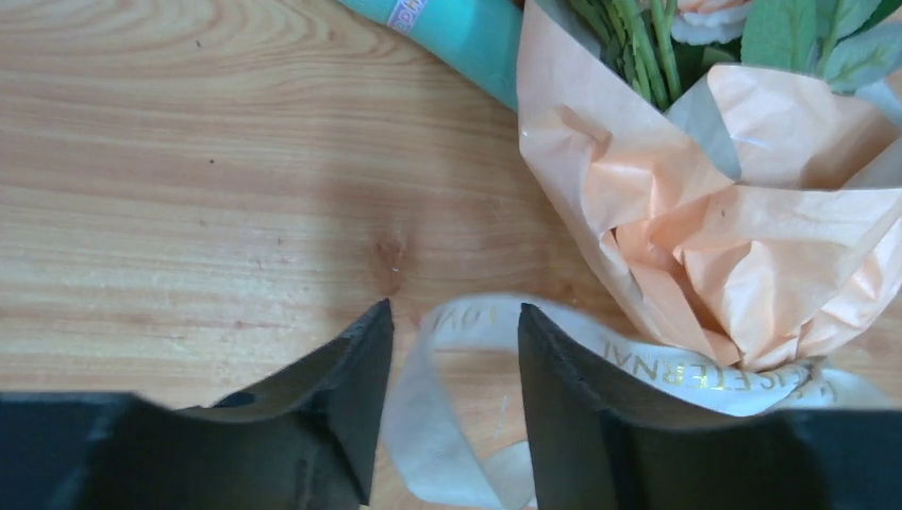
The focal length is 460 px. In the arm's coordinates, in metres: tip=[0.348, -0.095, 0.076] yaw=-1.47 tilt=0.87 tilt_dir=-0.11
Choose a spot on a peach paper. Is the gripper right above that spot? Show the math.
Peach paper: at (728, 201)
Spot straight below the gripper: (422, 290)
Offset right in the image ≈ 0.092 m
Offset up in the image ≈ 0.038 m
Image right, in the arm's axes = (cos(yaw), sin(yaw)) = (cos(-1.47), sin(-1.47)) = (0.101, -0.995)
Image up, in the arm's axes = (-sin(yaw), cos(yaw)) = (0.995, 0.101)
Move = offset right × image right + offset up × image up = 0.092 × (0.101, -0.995) + 0.038 × (0.995, 0.101) = (0.047, -0.088) m
Goal = tip + move = (0.348, -0.095) + (0.047, -0.088) = (0.395, -0.183) m
Distance to move = √(0.047² + (-0.088)²) = 0.100 m
Lined up (within 0.02 m)? 0.100 ≥ 0.02, so no
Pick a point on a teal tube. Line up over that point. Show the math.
Teal tube: at (465, 29)
Spot straight below the gripper: (422, 290)
Offset right in the image ≈ 0.010 m
Offset up in the image ≈ 0.106 m
Image right, in the arm's axes = (cos(yaw), sin(yaw)) = (cos(-1.47), sin(-1.47)) = (0.101, -0.995)
Image up, in the arm's axes = (-sin(yaw), cos(yaw)) = (0.995, 0.101)
Move = offset right × image right + offset up × image up = 0.010 × (0.101, -0.995) + 0.106 × (0.995, 0.101) = (0.106, 0.001) m
Goal = tip + move = (0.348, -0.095) + (0.106, 0.001) = (0.454, -0.094) m
Distance to move = √(0.106² + 0.001²) = 0.106 m
Lined up already (within 0.02 m)? 0.106 ≥ 0.02, so no
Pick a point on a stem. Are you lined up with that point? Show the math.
Stem: at (668, 61)
Spot straight below the gripper: (422, 290)
Offset right in the image ≈ 0.081 m
Offset up in the image ≈ 0.090 m
Image right, in the arm's axes = (cos(yaw), sin(yaw)) = (cos(-1.47), sin(-1.47)) = (0.101, -0.995)
Image up, in the arm's axes = (-sin(yaw), cos(yaw)) = (0.995, 0.101)
Move = offset right × image right + offset up × image up = 0.081 × (0.101, -0.995) + 0.090 × (0.995, 0.101) = (0.098, -0.072) m
Goal = tip + move = (0.348, -0.095) + (0.098, -0.072) = (0.446, -0.167) m
Distance to move = √(0.098² + (-0.072)²) = 0.122 m
Lined up (within 0.02 m)? 0.122 ≥ 0.02, so no
